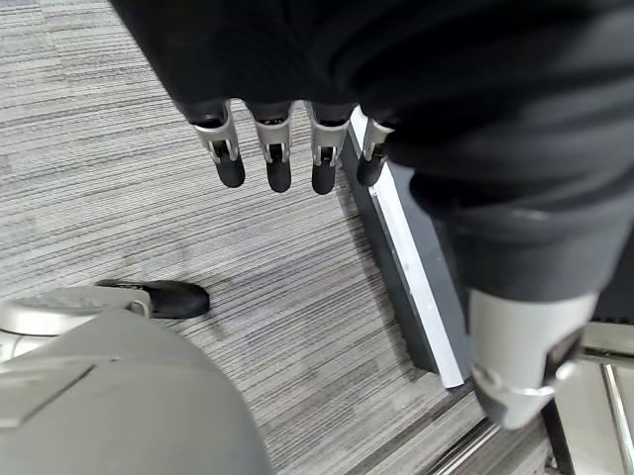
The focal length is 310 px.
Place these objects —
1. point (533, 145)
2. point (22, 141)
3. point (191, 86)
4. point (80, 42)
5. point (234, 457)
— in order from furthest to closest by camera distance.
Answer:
point (80, 42) > point (22, 141) > point (234, 457) > point (191, 86) > point (533, 145)

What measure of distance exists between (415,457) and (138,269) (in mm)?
742

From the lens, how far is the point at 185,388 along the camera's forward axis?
0.437ft

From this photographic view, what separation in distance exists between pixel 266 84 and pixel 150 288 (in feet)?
1.831

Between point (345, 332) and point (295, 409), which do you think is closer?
point (295, 409)

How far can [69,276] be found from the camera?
20.05 inches

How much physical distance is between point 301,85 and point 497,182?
2.14 inches

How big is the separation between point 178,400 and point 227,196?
0.536 meters

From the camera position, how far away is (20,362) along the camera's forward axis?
0.467ft

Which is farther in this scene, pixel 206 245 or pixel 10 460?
pixel 206 245

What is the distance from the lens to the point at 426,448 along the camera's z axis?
0.758m

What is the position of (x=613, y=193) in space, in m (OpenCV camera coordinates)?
(0.042, -0.009, 0.045)

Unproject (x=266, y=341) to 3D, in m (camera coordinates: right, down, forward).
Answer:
(-0.116, 0.176, 0.624)

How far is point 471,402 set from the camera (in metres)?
0.830

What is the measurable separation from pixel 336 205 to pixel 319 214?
4.8 centimetres

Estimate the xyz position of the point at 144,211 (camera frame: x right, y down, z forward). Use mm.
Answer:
(-324, -79, 556)

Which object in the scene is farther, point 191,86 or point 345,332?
point 345,332

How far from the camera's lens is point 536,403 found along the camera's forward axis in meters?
0.077

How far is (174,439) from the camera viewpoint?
0.105 meters

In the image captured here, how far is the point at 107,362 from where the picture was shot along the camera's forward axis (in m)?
0.148

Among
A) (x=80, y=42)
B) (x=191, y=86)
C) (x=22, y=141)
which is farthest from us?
(x=80, y=42)

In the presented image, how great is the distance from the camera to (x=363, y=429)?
2.274 feet

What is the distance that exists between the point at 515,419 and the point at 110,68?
739mm
